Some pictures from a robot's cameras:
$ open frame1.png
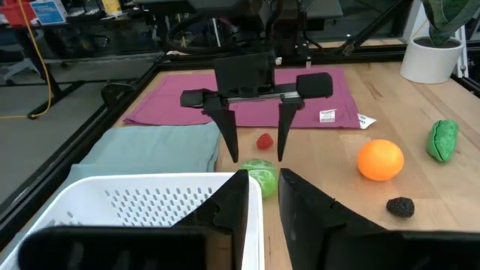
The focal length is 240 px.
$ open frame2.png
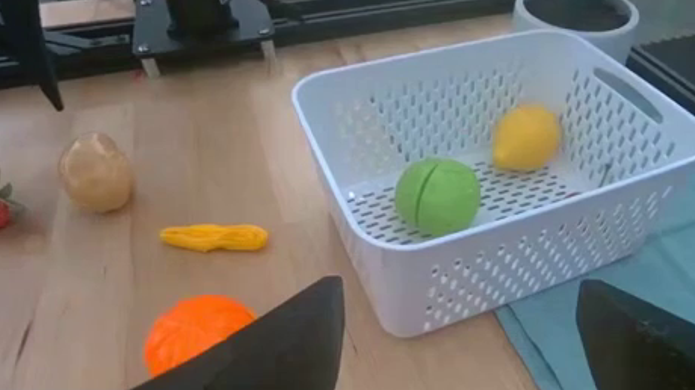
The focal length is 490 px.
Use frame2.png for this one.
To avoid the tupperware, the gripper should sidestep left.
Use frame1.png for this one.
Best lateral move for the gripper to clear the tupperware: right.
